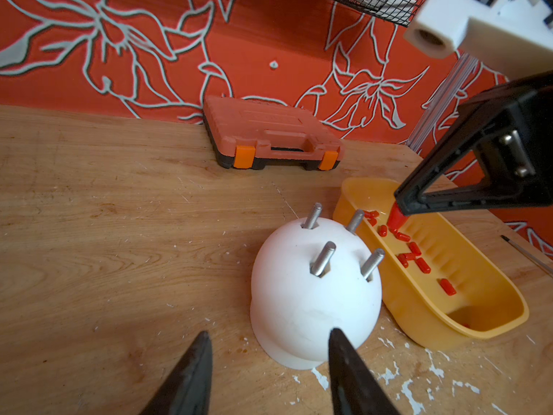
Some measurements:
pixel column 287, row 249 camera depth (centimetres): 18.7
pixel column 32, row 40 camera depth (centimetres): 36.8
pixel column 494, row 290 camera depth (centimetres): 33.3
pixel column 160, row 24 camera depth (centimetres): 41.7
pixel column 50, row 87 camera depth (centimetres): 40.9
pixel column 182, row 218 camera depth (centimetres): 32.2
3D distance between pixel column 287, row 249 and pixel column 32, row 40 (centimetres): 51.8
